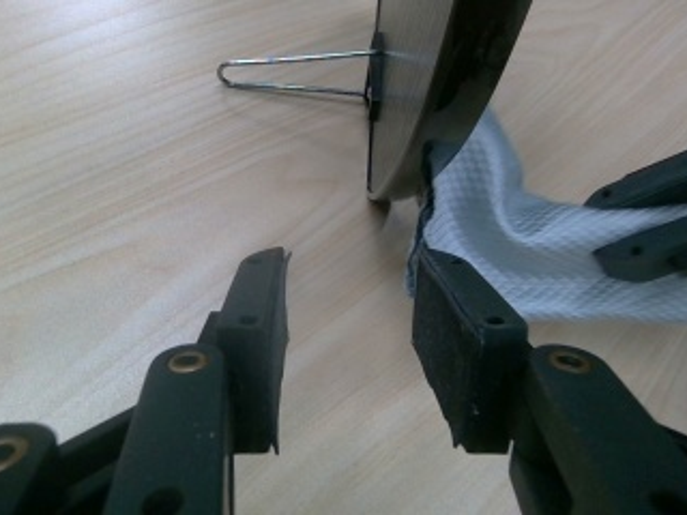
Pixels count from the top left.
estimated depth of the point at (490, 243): 7 inches.
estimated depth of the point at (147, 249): 7 inches.
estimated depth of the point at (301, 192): 8 inches.
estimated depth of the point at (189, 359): 3 inches.
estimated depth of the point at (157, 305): 6 inches.
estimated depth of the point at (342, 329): 7 inches.
